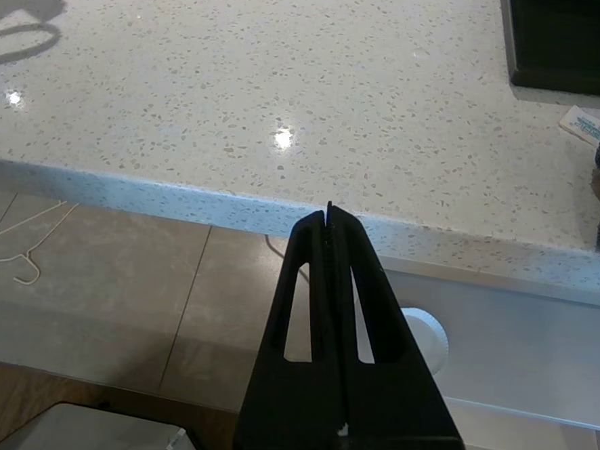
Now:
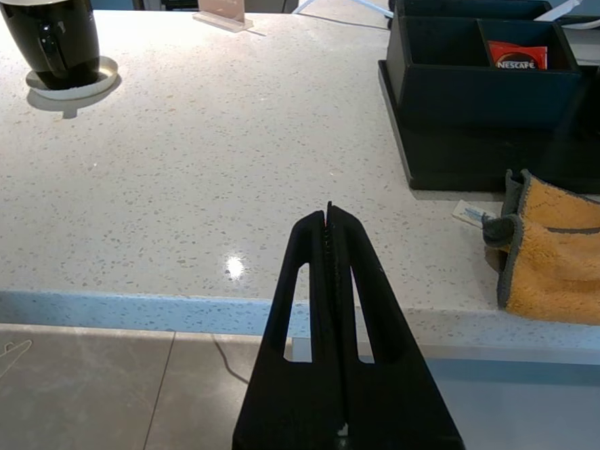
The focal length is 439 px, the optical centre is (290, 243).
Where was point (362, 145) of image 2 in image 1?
[459, 19]
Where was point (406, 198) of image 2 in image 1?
[504, 96]
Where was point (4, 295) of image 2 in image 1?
[38, 168]
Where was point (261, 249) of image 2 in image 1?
[320, 143]
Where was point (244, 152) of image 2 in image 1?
[311, 16]
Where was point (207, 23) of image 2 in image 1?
out of view
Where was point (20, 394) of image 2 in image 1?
[75, 244]
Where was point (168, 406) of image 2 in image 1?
[209, 272]
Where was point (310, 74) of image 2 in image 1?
out of view
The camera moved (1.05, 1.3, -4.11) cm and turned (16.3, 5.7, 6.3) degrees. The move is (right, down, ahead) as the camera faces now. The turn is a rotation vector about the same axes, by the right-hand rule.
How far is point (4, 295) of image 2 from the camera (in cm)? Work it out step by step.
Match in image 1: (38, 168)
Lens distortion: small
With the camera's turn undone = (38, 168) rotated by (-16.3, -5.7, -6.3) degrees = (-24, 326)
Disparity in y = 326 - 295 = 31 px
Pixels from centre = 326 - 243 = 83 px
Depth = (focal length * move down - pixels from centre * move ahead) / disparity = (439 * 1.3 - 83 * (-4.11)) / 31 = (570.7 - (-341.13)) / 31 = 911.83 / 31 = 29.4 cm
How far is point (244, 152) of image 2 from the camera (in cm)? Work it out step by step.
Match in image 1: (311, 16)
Lens distortion: small
With the camera's turn undone = (311, 16) rotated by (-16.3, -5.7, -6.3) degrees = (251, 158)
Disparity in x = 251 - 244 = 7 px, too small to triangulate
Depth by eye ~ 40.3 cm
